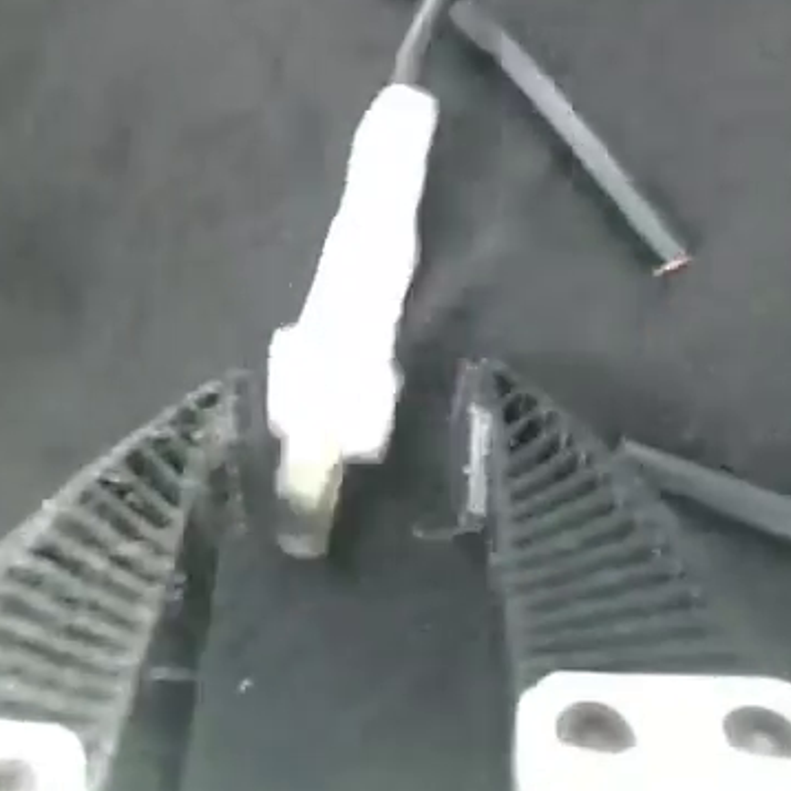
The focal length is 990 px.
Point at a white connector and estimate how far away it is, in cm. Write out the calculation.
Location: (332, 374)
Opposite edges: (309, 554), (371, 101)
Apparent size = sqrt((371 - 309)**2 + (554 - 101)**2) = 457 px
Physical size ~ 6.2 cm
Depth = focal length * physical size / apparent size = 990 * 6.2 / 457 = 13.4 cm
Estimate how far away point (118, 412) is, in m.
0.14
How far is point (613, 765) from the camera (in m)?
0.07
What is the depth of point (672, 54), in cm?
13.6
